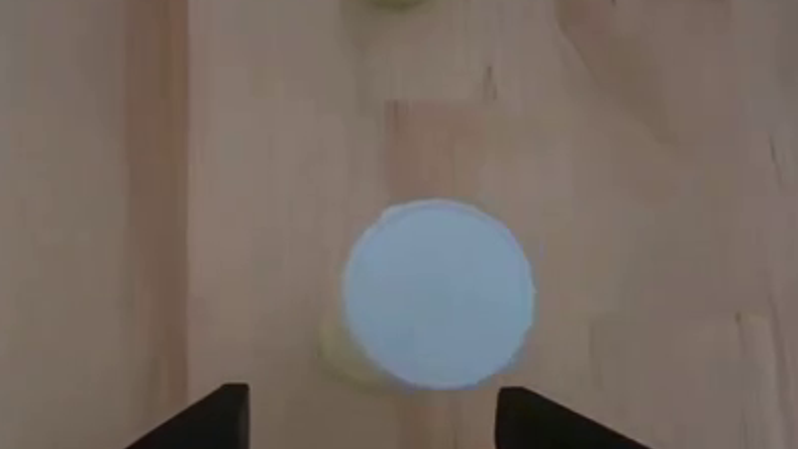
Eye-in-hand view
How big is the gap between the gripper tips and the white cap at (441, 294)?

1.3 in

